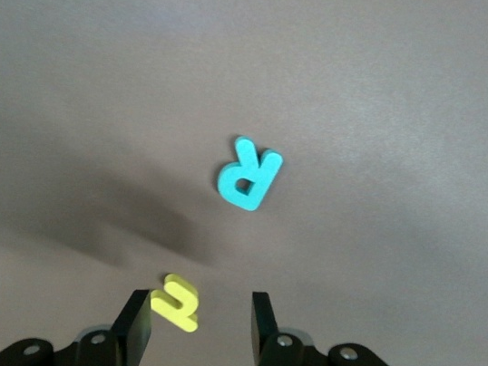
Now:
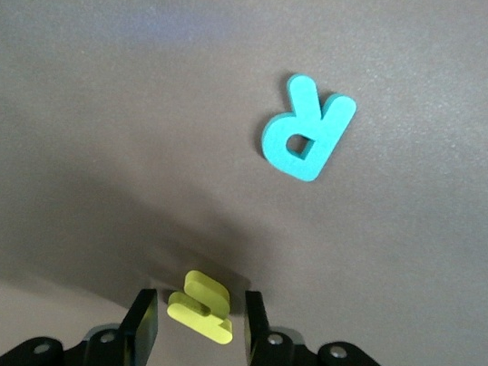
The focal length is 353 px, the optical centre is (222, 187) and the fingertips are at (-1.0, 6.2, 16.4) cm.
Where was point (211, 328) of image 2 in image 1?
[182, 319]
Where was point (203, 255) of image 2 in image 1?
[178, 261]
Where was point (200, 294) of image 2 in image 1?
[176, 292]
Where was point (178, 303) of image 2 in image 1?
[157, 298]
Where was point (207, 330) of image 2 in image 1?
[178, 320]
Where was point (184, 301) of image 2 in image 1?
[162, 296]
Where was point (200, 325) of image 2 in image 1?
[173, 316]
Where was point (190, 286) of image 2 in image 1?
[169, 286]
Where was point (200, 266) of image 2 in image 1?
[176, 270]
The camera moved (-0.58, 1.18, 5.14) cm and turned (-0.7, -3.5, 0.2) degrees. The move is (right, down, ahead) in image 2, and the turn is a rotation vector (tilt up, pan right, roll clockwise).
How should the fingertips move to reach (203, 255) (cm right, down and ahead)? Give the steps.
Match in image 1: (178, 261)
Lens distortion: small
Without the rotation = (178, 261) rotated by (0.7, 3.5, -0.2) degrees = (200, 256)
Disparity in x = 200 − 203 = -3 px, too small to triangulate
Depth by eye ≈ 15.3 cm
Right of the camera = (x − centre x) × depth ÷ focal length = (203 − 222) × 15.3 ÷ 353 = -0.8 cm
Down from the camera = (y − centre y) × depth ÷ focal length = (255 − 187) × 15.3 ÷ 353 = 2.9 cm
From the fingertips = (right, down, depth) − fingertips = (-0.8, 2.9, 15.3) − (-1.0, 6.2, 16.4) = (0.2, -3.3, -1.1) cm
Between the fingers? no
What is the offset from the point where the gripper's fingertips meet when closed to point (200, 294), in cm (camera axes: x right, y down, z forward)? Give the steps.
Match in image 1: (176, 292)
Lens distortion: small
Without the rotation = (176, 292) rotated by (0.7, 3.5, -0.2) degrees = (198, 287)
Disparity in y = 287 − 294 = -7 px, too small to triangulate
Depth by eye ≈ 14.9 cm
Right of the camera = (x − centre x) × depth ÷ focal length = (200 − 222) × 14.9 ÷ 353 = -0.9 cm
Down from the camera = (y − centre y) × depth ÷ focal length = (294 − 187) × 14.9 ÷ 353 = 4.5 cm
From the fingertips = (right, down, depth) − fingertips = (-0.9, 4.5, 14.9) − (-1.0, 6.2, 16.4) = (0.1, -1.7, -1.5) cm
Between the fingers? no
